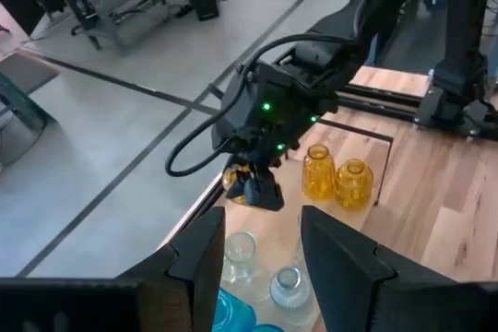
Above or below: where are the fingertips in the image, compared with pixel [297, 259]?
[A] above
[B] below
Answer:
A
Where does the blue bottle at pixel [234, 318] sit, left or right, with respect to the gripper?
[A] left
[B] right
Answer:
A
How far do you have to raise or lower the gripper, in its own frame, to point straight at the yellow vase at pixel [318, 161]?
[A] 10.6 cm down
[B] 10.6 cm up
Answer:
A
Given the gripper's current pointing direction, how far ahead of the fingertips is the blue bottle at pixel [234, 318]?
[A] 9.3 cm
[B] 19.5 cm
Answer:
B
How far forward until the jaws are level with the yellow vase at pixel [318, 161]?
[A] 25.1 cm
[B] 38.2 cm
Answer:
B
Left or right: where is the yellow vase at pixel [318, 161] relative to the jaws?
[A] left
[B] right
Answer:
B
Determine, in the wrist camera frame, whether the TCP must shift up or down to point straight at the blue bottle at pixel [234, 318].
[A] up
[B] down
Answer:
B
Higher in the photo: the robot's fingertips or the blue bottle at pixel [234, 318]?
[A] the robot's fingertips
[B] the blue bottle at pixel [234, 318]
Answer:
A
